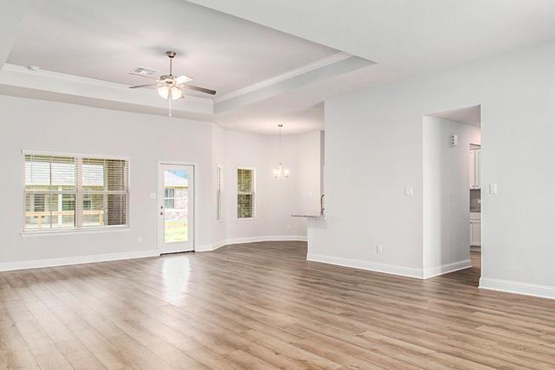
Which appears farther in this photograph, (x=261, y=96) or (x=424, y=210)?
(x=261, y=96)

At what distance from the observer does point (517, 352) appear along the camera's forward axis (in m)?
3.12

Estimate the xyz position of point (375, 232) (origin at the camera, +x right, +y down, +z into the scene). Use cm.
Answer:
(163, 78, 689)

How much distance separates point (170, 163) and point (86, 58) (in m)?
3.22

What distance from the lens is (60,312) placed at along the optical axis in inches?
190

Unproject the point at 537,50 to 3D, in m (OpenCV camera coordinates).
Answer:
(3.17, -1.64, 4.90)

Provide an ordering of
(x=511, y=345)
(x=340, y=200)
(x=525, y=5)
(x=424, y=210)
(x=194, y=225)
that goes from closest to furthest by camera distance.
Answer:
(x=511, y=345), (x=525, y=5), (x=424, y=210), (x=340, y=200), (x=194, y=225)

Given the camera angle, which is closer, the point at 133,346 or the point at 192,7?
the point at 133,346

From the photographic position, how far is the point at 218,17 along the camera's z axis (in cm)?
504

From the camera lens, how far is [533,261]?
489cm

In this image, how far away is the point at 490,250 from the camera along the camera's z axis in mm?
5341

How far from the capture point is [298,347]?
11.3ft

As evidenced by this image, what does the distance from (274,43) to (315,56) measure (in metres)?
0.75

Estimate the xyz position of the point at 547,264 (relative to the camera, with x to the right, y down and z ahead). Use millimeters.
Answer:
(3229, 952, 4748)

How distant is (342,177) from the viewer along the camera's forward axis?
7.52 metres

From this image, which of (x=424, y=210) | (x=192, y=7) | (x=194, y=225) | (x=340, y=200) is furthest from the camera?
(x=194, y=225)

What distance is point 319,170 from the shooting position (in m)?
11.7

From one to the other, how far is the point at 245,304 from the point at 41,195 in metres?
5.22

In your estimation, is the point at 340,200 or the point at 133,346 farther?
the point at 340,200

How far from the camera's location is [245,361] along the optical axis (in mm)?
3188

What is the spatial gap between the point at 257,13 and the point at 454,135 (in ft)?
13.3

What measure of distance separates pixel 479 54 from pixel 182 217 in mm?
7008

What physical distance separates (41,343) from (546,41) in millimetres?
6061
